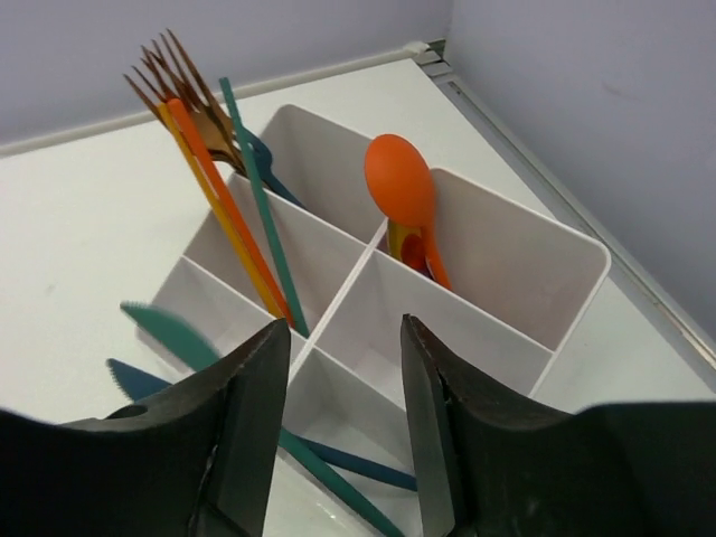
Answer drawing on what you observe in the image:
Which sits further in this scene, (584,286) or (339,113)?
(339,113)

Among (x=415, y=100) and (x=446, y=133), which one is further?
(x=415, y=100)

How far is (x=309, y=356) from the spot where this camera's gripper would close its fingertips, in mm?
69

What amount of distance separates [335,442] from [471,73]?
466 mm

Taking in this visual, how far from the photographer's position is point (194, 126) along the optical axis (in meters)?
0.223

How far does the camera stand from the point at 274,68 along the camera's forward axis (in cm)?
51.8

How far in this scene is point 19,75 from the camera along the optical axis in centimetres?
42.9

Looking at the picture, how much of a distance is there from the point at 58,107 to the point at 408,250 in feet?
1.481

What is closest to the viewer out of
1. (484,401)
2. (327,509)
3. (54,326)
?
(484,401)

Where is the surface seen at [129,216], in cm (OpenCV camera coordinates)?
(-20.4, -4.9, 38.9)

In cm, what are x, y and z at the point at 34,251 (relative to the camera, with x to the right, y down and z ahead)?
(-27.4, -1.7, 36.7)

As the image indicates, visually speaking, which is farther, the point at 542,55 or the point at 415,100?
the point at 415,100

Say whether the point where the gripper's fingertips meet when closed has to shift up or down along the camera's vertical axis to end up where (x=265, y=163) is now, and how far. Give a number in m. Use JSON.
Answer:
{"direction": "up", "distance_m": 0.081}

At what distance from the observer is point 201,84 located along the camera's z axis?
230 mm

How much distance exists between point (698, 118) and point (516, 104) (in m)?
0.200

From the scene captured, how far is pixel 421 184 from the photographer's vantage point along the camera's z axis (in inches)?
8.00

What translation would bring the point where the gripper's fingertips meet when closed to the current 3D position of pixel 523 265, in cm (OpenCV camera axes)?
(8.6, -2.2, 6.9)

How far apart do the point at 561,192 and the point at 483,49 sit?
0.671 ft

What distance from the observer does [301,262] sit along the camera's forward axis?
261mm

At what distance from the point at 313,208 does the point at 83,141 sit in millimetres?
319

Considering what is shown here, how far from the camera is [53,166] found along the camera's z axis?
1.418ft

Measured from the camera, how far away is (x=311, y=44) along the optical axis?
1.682 ft

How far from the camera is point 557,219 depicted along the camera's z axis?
0.412m

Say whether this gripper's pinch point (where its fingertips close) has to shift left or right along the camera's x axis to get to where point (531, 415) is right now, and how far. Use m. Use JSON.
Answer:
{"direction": "right", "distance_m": 0.032}

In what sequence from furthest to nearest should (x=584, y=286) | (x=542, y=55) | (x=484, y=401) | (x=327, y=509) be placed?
(x=542, y=55), (x=327, y=509), (x=584, y=286), (x=484, y=401)

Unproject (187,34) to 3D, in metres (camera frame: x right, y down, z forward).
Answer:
(-0.180, -0.247, 0.455)

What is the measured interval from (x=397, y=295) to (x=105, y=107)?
43.8 cm
